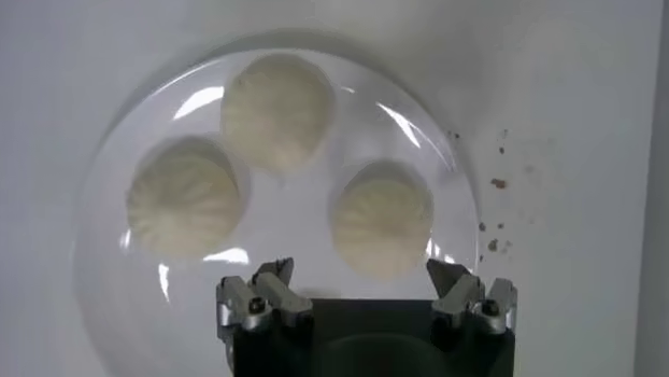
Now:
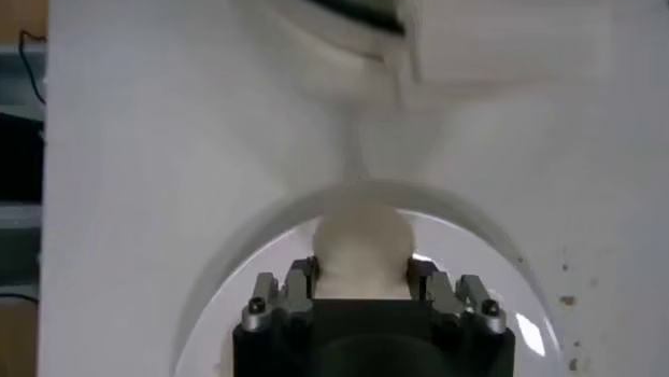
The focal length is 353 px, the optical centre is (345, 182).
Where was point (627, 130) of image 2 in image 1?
[596, 13]
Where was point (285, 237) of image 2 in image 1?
[201, 70]
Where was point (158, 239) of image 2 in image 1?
[72, 66]
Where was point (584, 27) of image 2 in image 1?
out of view
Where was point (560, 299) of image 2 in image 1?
[491, 182]
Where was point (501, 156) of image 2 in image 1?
[451, 23]
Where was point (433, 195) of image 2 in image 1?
[372, 56]
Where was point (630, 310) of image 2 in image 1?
[560, 201]
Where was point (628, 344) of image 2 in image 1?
[551, 232]
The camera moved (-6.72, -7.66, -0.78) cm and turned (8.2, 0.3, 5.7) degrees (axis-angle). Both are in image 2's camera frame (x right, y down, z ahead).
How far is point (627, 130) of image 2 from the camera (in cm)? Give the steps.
In image 1: (596, 13)
Lens distortion: small
Corrected for the turn = (596, 13) rotated by (-8.2, -0.3, -5.7) degrees = (564, 50)
Disparity in y = 50 − 130 = -80 px
Pixels from centre = 50 − 182 = -132 px
Depth = (focal length × move down − pixels from centre × move ahead) ÷ disparity = (353 × (-7.66) − (-132) × (-0.78)) ÷ (-80) = (-2703.98 − 102.96) ÷ (-80) = -2806.94 ÷ (-80) = 35.1 cm
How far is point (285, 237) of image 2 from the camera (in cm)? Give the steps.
In image 1: (201, 70)
Lens distortion: small
Corrected for the turn = (201, 70) rotated by (-8.2, -0.3, -5.7) degrees = (196, 138)
Disparity in y = 138 − 237 = -99 px
Pixels from centre = 138 − 182 = -44 px
Depth = (focal length × move down − pixels from centre × move ahead) ÷ disparity = (353 × (-7.66) − (-44) × (-0.78)) ÷ (-99) = (-2703.98 − 34.32) ÷ (-99) = -2738.3 ÷ (-99) = 27.7 cm
